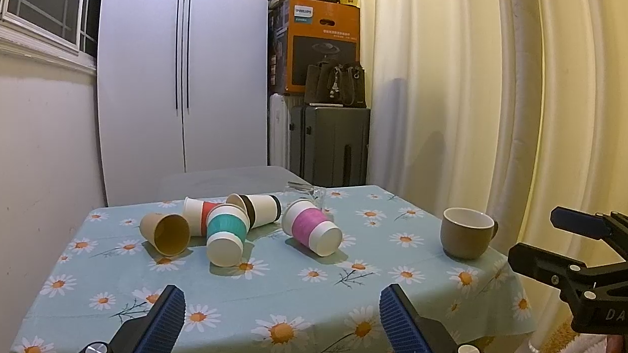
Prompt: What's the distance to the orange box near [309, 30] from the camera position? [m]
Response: approx. 1.403 m

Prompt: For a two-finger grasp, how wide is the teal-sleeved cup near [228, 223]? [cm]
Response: approx. 6.1 cm

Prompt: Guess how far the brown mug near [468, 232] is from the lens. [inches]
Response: approx. 17.5 in

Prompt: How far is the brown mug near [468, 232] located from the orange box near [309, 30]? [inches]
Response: approx. 53.8 in

